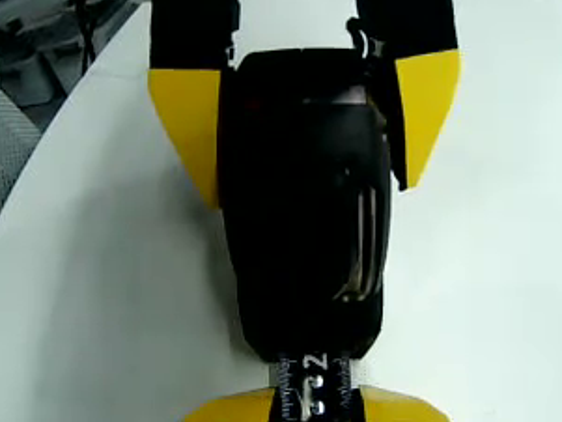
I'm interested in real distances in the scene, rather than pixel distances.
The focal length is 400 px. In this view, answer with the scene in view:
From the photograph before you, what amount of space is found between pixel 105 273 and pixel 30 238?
59 mm

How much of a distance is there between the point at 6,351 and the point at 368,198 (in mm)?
167

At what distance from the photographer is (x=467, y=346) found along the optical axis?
13.1 centimetres

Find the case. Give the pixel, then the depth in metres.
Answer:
(301, 196), 0.093 metres

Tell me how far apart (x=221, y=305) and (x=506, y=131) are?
187 mm

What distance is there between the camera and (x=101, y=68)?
0.29 meters

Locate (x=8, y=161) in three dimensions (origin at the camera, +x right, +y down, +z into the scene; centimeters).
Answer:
(-19.1, -3.3, 22.8)

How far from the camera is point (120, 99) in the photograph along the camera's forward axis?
0.26 metres

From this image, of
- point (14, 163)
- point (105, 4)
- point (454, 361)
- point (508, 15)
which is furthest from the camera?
point (105, 4)

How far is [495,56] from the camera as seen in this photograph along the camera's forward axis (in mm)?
263

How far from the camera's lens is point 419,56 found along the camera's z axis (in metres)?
0.10

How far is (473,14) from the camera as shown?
1.049ft

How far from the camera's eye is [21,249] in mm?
177

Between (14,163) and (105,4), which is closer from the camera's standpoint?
(14,163)

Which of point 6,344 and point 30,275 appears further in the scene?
point 30,275

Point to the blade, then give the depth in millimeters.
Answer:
(312, 383), 115 millimeters

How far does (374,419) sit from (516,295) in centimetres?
9.5

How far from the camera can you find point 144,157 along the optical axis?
21.2 centimetres

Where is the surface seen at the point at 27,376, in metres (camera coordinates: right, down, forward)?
(-0.109, 0.070, 0.133)
